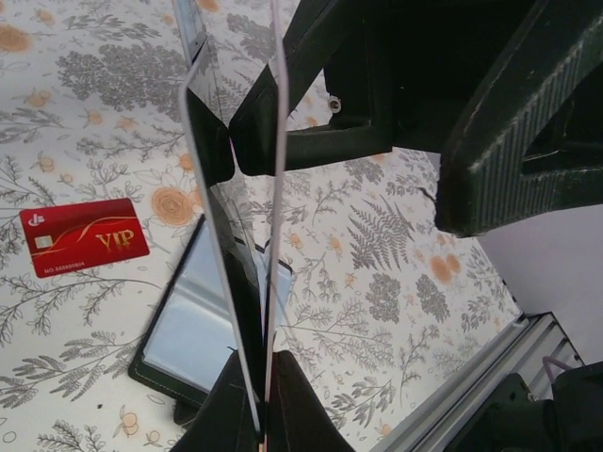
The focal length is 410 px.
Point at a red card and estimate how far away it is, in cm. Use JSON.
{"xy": [83, 235], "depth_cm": 30.9}
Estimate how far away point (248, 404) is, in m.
0.07
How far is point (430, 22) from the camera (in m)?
0.13
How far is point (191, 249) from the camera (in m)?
0.35
